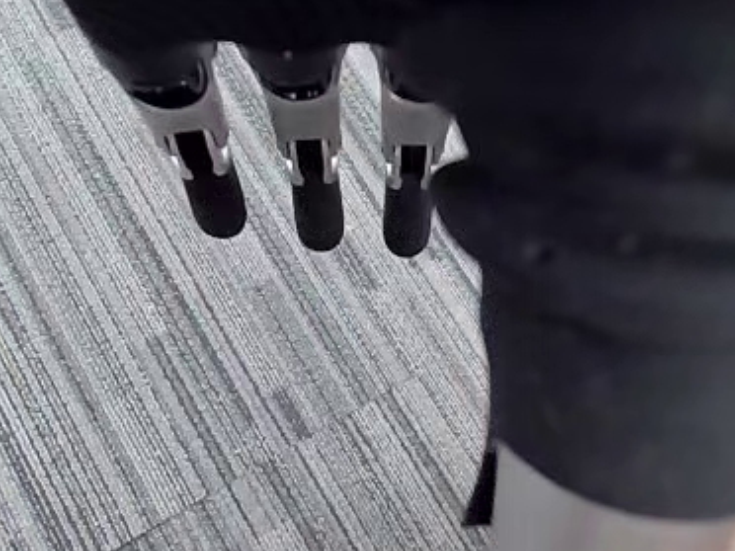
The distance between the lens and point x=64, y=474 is 46.0 centimeters.
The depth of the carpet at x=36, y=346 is 49.5 centimeters.
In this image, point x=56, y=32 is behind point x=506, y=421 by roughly 55.9 centimeters.
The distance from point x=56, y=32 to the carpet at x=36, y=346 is 31.2 centimeters.
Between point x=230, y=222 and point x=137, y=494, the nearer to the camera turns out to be point x=230, y=222.
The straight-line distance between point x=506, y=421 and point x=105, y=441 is 48.8 centimeters.
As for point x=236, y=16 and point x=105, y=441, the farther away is point x=105, y=441.
